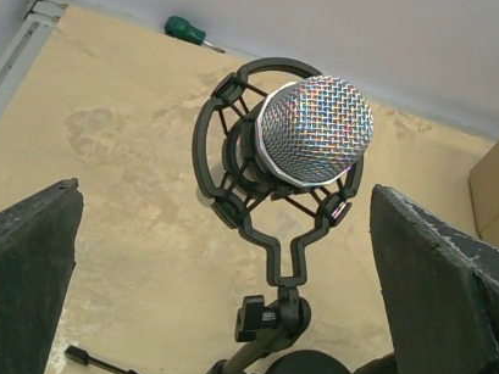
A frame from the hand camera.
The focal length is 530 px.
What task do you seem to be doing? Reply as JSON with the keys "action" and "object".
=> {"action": "reaching towards", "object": "microphone in a shock mount"}
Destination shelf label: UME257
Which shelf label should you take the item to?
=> UME257
Determine the physical width of the microphone @ <315, 129>. Measure in inches.
=> Approx. 2.1 in
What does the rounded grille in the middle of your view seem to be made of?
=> It seems to be made of woven metal mesh.
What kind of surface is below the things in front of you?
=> A flat, tan, blotchy surface
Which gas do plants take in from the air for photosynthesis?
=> Carbon dioxide
